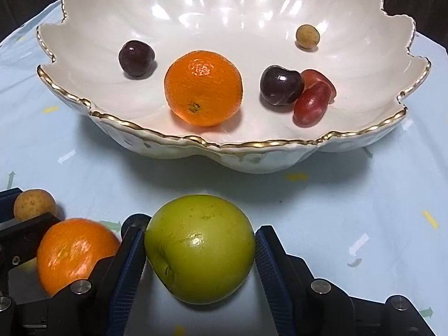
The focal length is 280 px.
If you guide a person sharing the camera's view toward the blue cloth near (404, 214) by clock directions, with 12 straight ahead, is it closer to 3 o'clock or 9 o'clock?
3 o'clock
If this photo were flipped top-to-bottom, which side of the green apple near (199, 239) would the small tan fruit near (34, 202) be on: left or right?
left
